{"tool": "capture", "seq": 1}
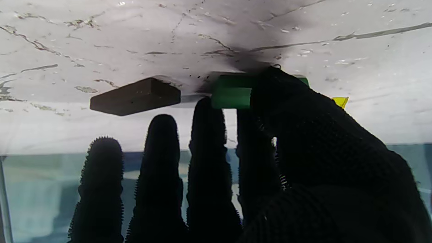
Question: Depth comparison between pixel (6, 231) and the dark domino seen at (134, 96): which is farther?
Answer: pixel (6, 231)

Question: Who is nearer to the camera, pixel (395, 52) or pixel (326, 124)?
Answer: pixel (326, 124)

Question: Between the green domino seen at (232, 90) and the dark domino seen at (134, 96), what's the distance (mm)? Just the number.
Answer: 45

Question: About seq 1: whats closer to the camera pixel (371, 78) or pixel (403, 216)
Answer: pixel (403, 216)

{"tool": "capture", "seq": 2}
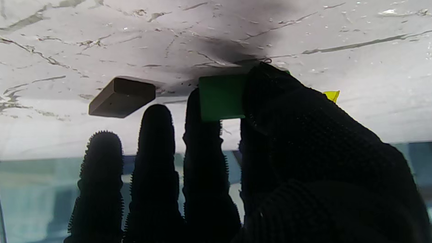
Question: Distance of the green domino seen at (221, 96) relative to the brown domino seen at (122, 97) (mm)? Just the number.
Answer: 47

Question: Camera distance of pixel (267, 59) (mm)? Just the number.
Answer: 95

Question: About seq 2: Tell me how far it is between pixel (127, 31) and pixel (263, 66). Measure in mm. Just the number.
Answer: 49

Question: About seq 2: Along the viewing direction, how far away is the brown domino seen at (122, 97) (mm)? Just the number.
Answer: 113

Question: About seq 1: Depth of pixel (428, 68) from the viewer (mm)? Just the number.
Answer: 115

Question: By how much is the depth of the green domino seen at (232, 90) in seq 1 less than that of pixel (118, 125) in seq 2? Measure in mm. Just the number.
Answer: 69

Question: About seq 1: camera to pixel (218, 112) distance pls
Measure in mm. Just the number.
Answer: 112

